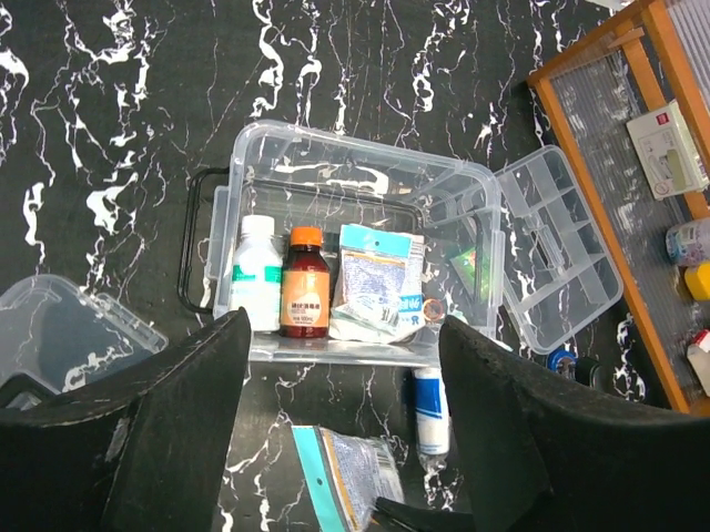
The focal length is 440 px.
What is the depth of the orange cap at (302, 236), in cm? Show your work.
True size ≈ 2.7 cm
Endpoints: (291, 236), (321, 236)
Size in the image = 321 - 291 = 30 px
Depth = focal length * true size / size in the image = 440 * 2.7 / 30 = 39.6 cm
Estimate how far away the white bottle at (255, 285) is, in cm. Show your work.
True size ≈ 9.7 cm
Endpoints: (253, 328), (259, 215)
Size in the image = sqrt((259 - 253)^2 + (328 - 215)^2) = 113 px
Depth = focal length * true size / size in the image = 440 * 9.7 / 113 = 37.8 cm
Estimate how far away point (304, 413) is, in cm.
41.4
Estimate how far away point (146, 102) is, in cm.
39.1
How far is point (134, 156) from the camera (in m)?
0.385
